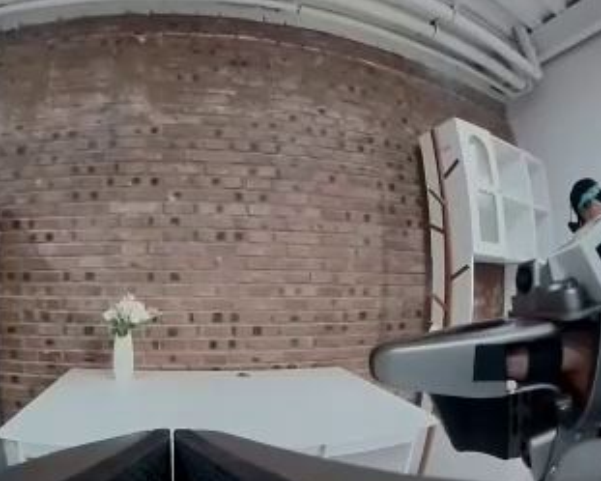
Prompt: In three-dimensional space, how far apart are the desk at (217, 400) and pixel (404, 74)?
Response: about 214 centimetres

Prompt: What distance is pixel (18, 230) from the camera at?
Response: about 85 centimetres

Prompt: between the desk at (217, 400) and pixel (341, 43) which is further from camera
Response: pixel (341, 43)

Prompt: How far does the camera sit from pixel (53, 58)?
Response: about 102 centimetres

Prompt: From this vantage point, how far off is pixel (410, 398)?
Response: about 157 centimetres

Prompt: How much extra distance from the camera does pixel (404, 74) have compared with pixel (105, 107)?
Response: about 83 centimetres

